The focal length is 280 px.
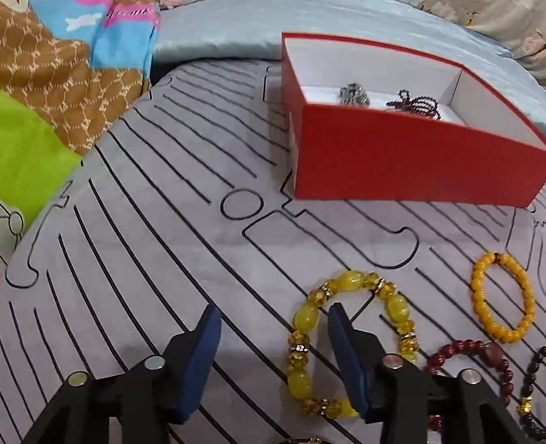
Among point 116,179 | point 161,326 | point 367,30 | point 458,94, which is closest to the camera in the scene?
point 161,326

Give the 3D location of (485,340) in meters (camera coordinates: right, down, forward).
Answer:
(0.121, 0.065, 0.110)

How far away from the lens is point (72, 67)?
23.6cm

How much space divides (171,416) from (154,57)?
0.405 metres

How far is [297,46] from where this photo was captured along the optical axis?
24.3 centimetres

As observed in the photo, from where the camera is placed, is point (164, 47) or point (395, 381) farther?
point (164, 47)

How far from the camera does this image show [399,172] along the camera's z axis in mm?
146

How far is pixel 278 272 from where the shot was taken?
0.452 feet

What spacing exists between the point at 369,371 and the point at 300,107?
11.7cm

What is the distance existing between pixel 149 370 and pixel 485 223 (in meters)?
0.222

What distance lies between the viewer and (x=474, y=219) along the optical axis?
0.532 ft

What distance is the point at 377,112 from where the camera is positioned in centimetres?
11.8

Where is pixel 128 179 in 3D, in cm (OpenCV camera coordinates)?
(-10.4, -3.2, 17.6)

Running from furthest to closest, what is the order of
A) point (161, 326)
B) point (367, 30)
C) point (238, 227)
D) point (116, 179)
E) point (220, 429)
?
point (367, 30) > point (116, 179) > point (238, 227) > point (161, 326) > point (220, 429)

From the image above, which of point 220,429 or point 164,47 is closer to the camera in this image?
point 220,429

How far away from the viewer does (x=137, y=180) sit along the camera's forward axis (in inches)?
6.91

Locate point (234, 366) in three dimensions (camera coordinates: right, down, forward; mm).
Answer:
(-17, 64, 108)

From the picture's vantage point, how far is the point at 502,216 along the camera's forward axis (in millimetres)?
166

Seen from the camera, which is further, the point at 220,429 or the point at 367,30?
the point at 367,30

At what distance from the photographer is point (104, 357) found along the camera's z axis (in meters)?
0.104

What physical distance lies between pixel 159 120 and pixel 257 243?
0.162m

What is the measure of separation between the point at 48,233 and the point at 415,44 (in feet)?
1.890

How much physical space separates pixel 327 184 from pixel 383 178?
0.111 feet
